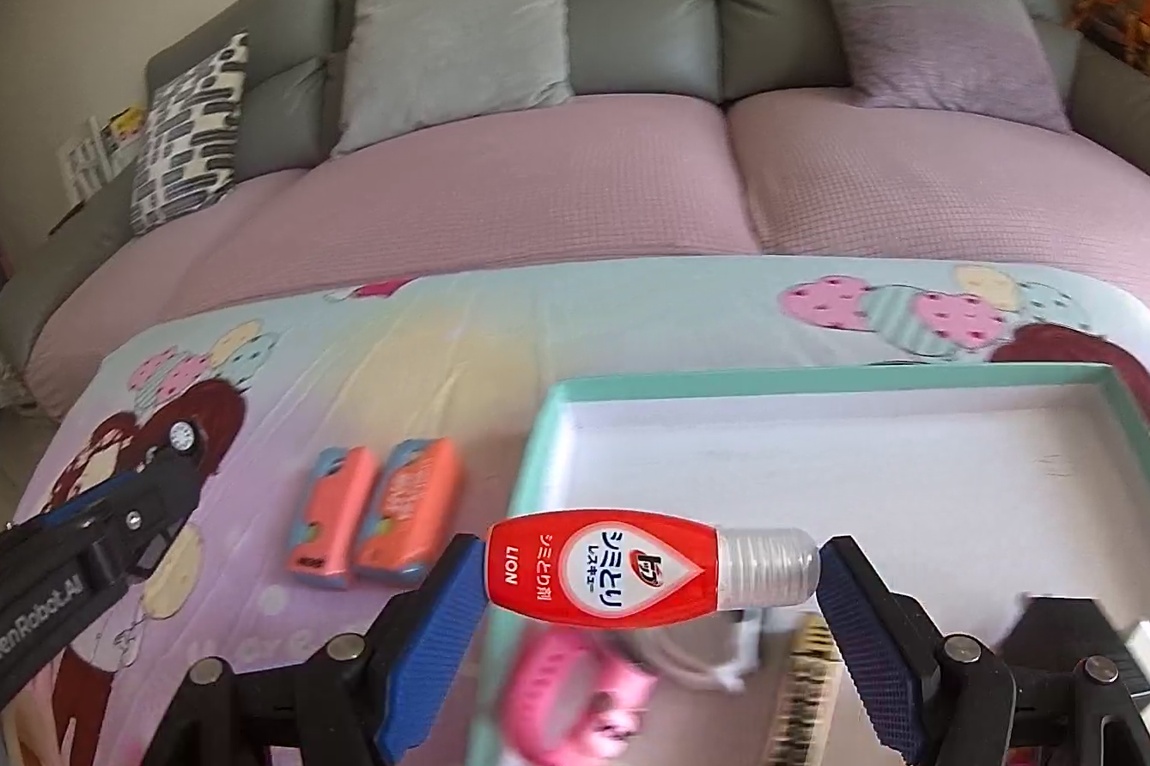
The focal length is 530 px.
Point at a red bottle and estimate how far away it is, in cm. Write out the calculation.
Pixel: (606, 570)
Edges: (652, 513), (652, 626)
Size in pixels = 626 − 513 = 113 px
Real size ≈ 2.5 cm
Distance = focal length × real size / size in pixels = 530 × 2.5 / 113 = 11.7 cm
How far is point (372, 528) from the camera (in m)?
0.205
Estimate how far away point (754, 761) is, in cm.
14.3
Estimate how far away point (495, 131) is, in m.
0.610
